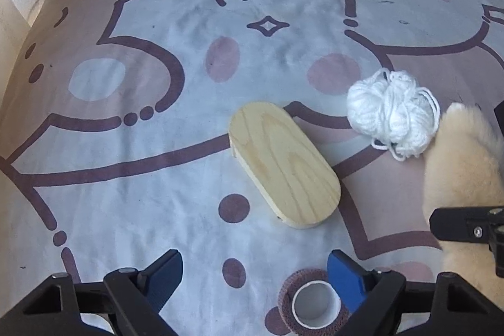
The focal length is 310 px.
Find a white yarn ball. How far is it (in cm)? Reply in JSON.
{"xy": [389, 108], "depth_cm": 18.9}
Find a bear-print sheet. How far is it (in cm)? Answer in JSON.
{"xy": [173, 25], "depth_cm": 25.6}
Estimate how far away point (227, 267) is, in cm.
19.7
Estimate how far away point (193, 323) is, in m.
0.186
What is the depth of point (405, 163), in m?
0.216
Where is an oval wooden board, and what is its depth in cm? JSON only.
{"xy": [287, 167], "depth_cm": 19.2}
